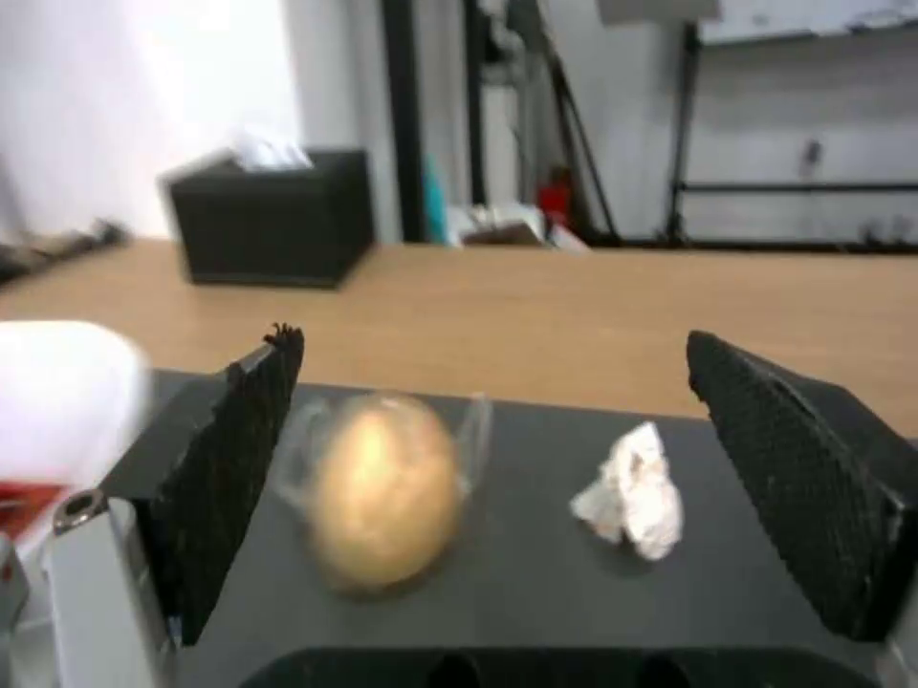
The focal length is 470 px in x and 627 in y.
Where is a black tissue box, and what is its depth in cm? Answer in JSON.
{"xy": [295, 227], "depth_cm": 50.6}
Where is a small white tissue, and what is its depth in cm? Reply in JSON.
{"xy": [632, 500], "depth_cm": 22.9}
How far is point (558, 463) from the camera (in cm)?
30.0
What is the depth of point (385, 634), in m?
0.226
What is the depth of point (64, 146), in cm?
70.5
